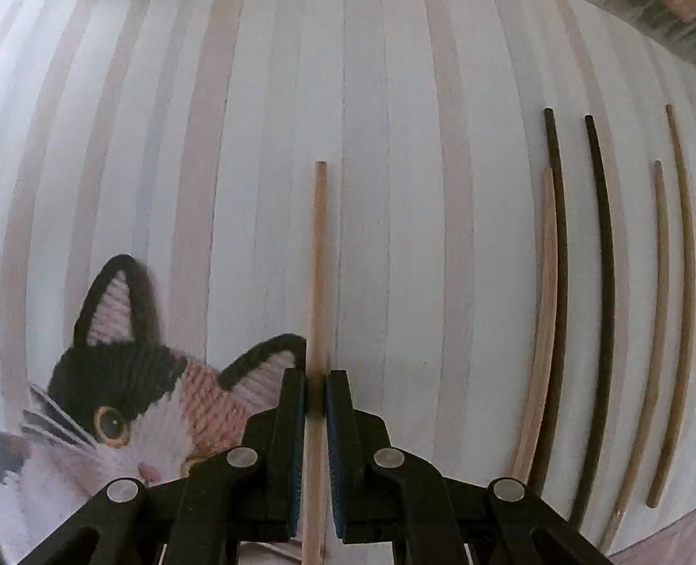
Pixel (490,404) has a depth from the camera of 5.0 inches.
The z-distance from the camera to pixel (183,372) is 4.6 inches.
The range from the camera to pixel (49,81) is 4.5 inches.
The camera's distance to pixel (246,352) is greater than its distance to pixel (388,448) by 1.3 inches.
